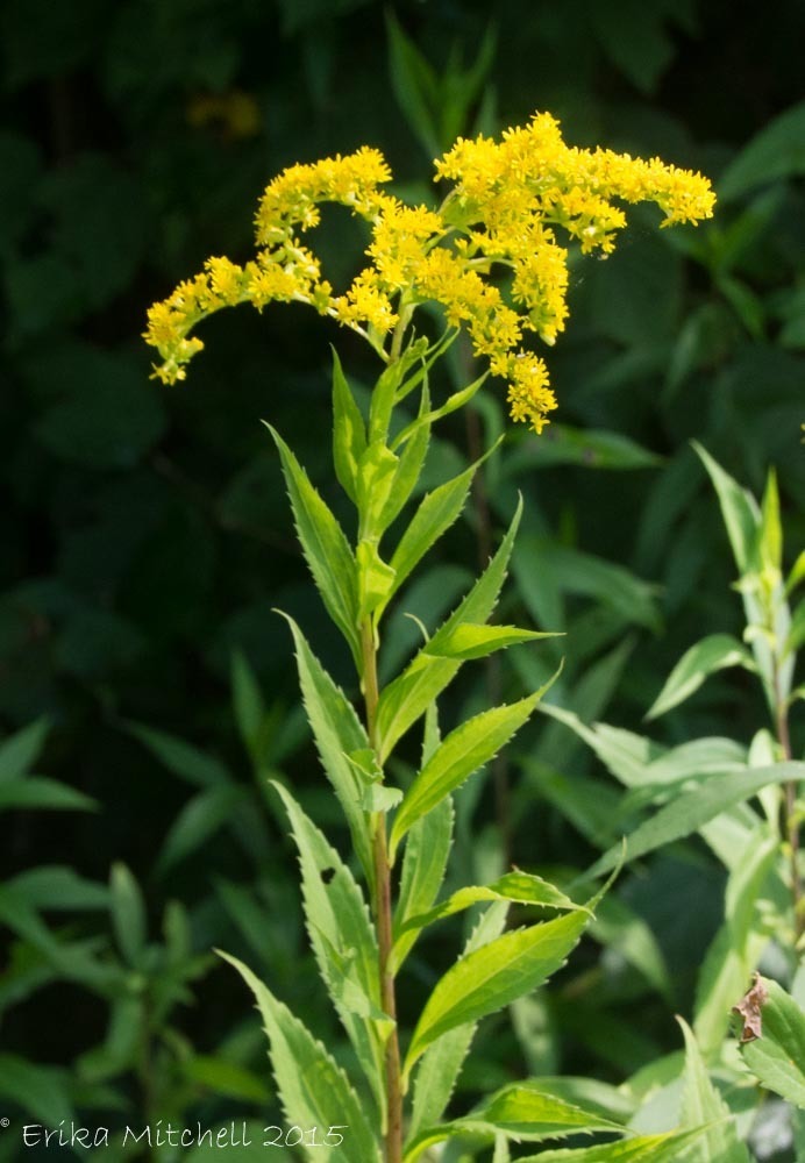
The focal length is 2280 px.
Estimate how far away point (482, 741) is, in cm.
57.7
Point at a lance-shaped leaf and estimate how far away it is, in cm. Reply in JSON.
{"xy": [341, 941], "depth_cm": 59.8}
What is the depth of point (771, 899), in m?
0.77
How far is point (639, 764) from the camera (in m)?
0.78
